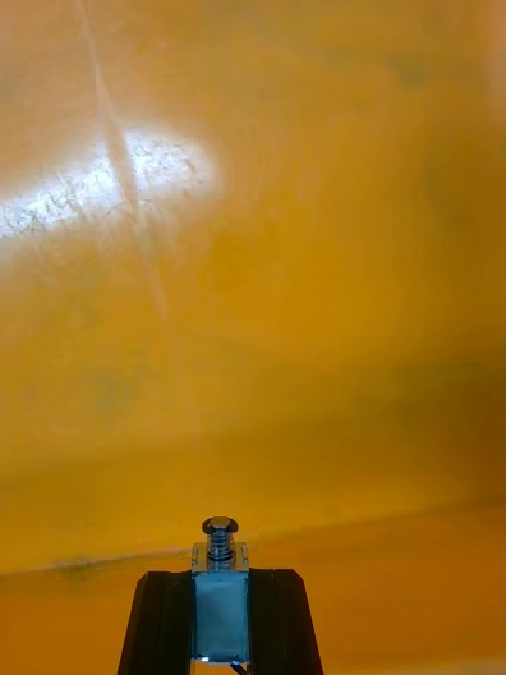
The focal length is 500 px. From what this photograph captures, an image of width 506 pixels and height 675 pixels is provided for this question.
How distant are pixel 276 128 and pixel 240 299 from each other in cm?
5.9

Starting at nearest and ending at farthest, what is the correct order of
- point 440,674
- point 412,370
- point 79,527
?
point 440,674, point 412,370, point 79,527

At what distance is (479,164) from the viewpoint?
17.0 centimetres

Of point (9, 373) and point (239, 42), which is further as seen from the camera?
point (9, 373)

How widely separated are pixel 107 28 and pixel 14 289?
0.313 ft

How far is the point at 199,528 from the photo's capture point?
0.218m

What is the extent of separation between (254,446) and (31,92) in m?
0.152

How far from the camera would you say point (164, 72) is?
16.2 centimetres

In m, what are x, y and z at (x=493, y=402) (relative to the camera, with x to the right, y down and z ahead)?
(0.092, 0.025, 0.196)

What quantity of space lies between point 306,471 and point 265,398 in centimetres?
3.7

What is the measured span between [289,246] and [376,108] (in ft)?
0.169

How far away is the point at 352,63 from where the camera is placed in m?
0.161

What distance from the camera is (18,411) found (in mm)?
202

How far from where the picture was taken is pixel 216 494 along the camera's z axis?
21.2cm

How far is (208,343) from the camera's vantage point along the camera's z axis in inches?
7.52

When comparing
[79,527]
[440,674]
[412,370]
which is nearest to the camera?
[440,674]

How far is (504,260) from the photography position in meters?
0.180

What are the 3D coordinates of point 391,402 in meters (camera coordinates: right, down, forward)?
(0.054, 0.025, 0.197)

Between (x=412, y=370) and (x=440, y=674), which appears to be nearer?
(x=440, y=674)

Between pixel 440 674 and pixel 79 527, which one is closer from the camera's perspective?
pixel 440 674

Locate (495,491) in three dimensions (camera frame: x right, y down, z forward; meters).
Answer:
(0.099, 0.064, 0.209)

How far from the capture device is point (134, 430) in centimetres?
20.3

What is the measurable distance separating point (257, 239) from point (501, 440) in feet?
0.409
